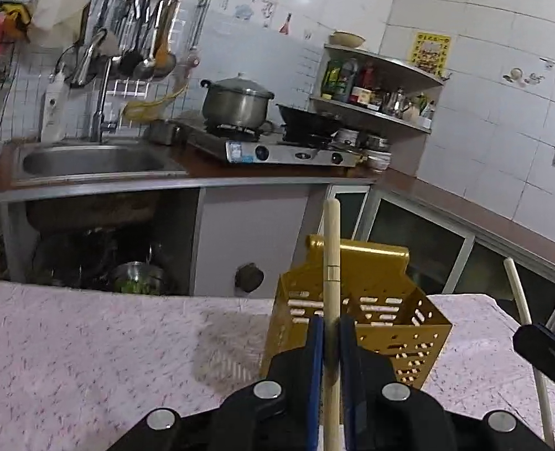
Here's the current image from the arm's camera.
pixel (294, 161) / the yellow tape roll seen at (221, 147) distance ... not in this picture
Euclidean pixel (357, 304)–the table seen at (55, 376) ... 0.321 m
